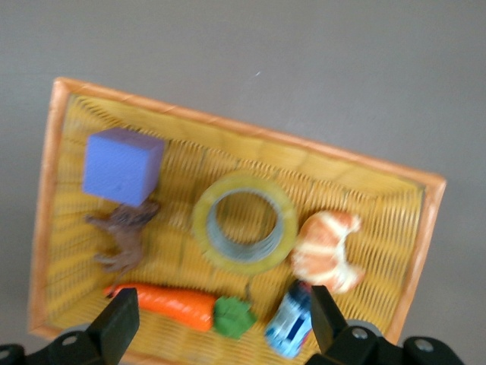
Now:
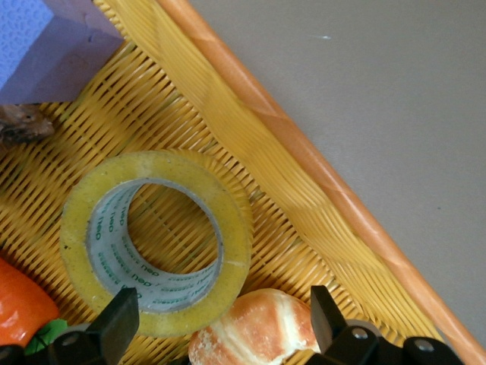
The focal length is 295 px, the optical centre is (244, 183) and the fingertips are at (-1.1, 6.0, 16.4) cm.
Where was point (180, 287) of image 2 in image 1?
[268, 242]
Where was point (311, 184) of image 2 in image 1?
[295, 148]
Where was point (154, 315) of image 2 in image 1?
[264, 258]
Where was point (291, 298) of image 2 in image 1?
[328, 211]
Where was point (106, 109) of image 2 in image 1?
[175, 178]
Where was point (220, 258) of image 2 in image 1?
[279, 213]
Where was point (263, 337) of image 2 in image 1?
[322, 237]
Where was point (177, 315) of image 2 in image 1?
[275, 251]
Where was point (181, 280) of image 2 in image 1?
[266, 240]
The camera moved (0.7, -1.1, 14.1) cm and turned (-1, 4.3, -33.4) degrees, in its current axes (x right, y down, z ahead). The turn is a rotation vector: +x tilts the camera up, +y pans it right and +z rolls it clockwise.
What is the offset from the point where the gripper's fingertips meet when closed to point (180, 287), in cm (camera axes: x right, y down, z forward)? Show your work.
In image 1: (268, 242)
Lens distortion: small
Without the rotation = (268, 242) rotated by (1, -4.3, 33.4) degrees = (212, 234)
Parallax in y = 234 - 287 = -53 px
Pixels from centre = 234 - 183 = 51 px
Depth = (focal length * move down - pixels from centre * move ahead) / parallax = (295 * (-1.1) - 51 * 14.1) / (-53) = (-324.5 - 719.1) / (-53) = -1043.6 / (-53) = 19.7 cm
Right of the camera = (x - centre x) * depth / focal length = (180 - 244) * 19.7 / 295 = -4.3 cm
Down from the camera = (y - centre y) * depth / focal length = (287 - 183) * 19.7 / 295 = 6.9 cm
Offset = (right, down, depth) - fingertips = (-4.3, 6.9, 19.7) - (-1.1, 6.0, 16.4) = (-3.2, 0.9, 3.3) cm
Between the fingers? no
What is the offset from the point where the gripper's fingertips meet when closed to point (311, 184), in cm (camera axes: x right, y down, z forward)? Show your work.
In image 1: (295, 148)
Lens distortion: small
Without the rotation = (295, 148) rotated by (1, -4.3, 33.4) degrees = (286, 171)
Parallax in x = 286 - 311 = -25 px
Pixels from centre = 286 - 244 = 42 px
Depth = (focal length * move right - pixels from centre * move ahead) / parallax = (295 * 0.7 - 42 * 14.1) / (-25) = (206.5 - 592.2) / (-25) = -385.7 / (-25) = 15.4 cm
Right of the camera = (x - centre x) * depth / focal length = (311 - 244) * 15.4 / 295 = 3.5 cm
Down from the camera = (y - centre y) * depth / focal length = (184 - 183) * 15.4 / 295 = 0.1 cm
Offset = (right, down, depth) - fingertips = (3.5, 0.1, 15.4) - (-1.1, 6.0, 16.4) = (4.6, -5.9, -1.0) cm
Between the fingers? no
